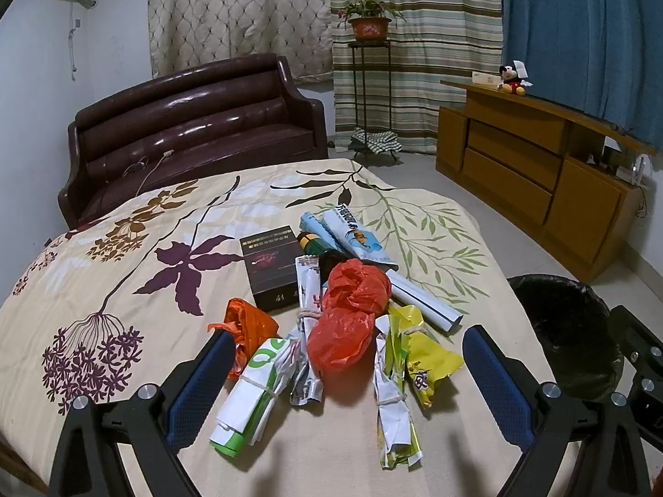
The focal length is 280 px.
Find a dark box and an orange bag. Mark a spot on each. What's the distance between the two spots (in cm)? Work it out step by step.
Dark box: pixel (271, 253), depth ≈ 25.0 cm
Orange bag: pixel (357, 296), depth ≈ 17.4 cm
Gap across the image ≈ 8.1 cm
Depth gap = 25.0 - 17.4 = 7.6 cm
Straight-line distance = √(gap across the image² + depth gap²) = √(8.1² + 7.6²) = 11.1 cm
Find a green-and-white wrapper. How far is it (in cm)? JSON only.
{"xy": [243, 415], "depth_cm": 12.8}
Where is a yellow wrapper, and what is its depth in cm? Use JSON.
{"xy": [431, 362], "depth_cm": 15.5}
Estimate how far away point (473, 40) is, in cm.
148.7
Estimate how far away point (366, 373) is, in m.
0.177
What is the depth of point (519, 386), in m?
0.067
